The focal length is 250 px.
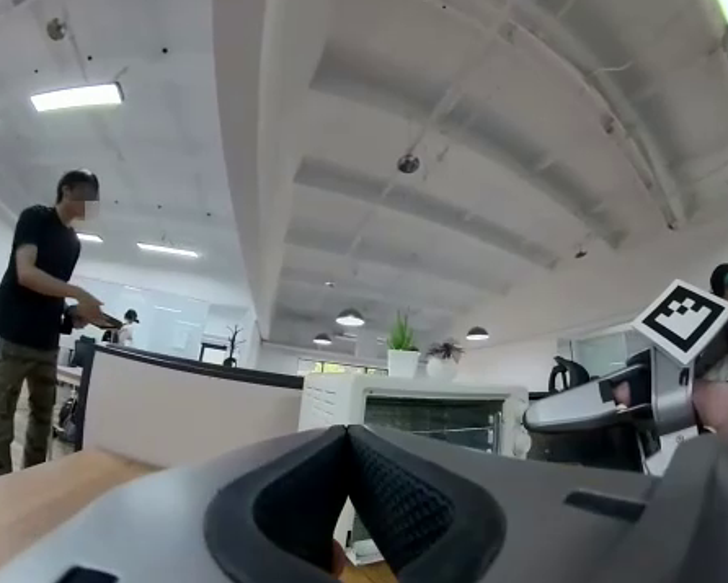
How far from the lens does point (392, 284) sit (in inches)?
228.39

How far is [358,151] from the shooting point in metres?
2.846

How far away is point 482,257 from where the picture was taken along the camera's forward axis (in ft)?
15.205

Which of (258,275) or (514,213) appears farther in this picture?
(514,213)

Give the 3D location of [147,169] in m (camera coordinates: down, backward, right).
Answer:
(-1.953, -2.784, -3.257)

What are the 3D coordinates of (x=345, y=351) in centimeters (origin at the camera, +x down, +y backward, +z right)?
(162.1, -645.1, -49.6)

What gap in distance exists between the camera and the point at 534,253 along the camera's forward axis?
4.498 meters

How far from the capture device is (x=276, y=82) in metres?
1.100

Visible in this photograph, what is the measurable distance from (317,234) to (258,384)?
13.485 feet

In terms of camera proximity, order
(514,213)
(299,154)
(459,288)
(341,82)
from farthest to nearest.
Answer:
1. (459,288)
2. (514,213)
3. (299,154)
4. (341,82)

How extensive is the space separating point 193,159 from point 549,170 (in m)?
4.780

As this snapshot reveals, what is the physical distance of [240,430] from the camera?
466 millimetres

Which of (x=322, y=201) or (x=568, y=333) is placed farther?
(x=568, y=333)

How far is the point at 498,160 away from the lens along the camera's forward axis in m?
2.589

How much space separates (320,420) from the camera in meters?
0.348

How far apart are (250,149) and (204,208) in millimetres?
3422

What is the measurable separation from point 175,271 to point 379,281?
4460 mm

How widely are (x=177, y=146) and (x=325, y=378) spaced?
3892 millimetres

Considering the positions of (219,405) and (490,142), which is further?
(490,142)

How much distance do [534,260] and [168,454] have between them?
577.0cm

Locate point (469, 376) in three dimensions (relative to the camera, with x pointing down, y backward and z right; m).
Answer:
(2.140, -5.887, 2.718)

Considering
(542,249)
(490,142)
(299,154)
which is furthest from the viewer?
(542,249)

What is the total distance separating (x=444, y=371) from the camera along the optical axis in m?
0.433
